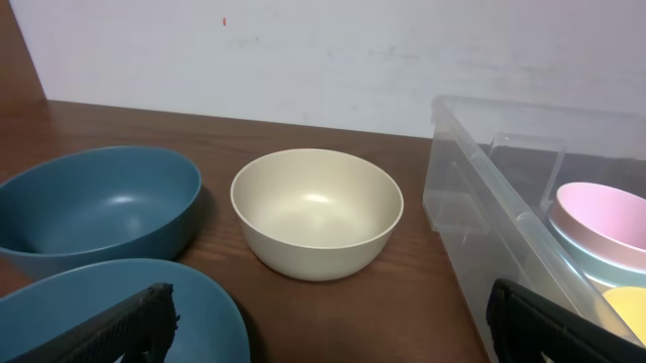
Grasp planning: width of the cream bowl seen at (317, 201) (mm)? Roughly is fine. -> From the image, the width of the cream bowl seen at (317, 201) is estimated at 155 millimetres.
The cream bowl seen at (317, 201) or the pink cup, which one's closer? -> When the pink cup and the cream bowl seen at (317, 201) are compared by distance to the camera, the closer is the pink cup.
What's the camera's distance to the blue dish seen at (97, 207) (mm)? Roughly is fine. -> The range from the camera to the blue dish seen at (97, 207) is 357 millimetres.
